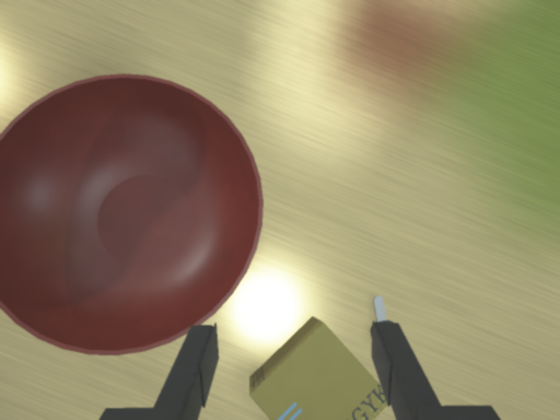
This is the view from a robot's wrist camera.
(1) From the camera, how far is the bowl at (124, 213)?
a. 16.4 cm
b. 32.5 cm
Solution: b. 32.5 cm
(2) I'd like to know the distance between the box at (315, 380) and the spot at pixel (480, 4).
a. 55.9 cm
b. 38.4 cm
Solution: b. 38.4 cm
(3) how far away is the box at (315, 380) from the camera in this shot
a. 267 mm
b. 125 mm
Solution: a. 267 mm
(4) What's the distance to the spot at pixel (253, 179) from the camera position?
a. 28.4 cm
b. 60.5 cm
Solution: a. 28.4 cm
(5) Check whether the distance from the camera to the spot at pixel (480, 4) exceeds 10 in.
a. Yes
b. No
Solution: a. Yes
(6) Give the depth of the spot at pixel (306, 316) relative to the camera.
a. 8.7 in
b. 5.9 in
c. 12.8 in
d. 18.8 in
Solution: c. 12.8 in
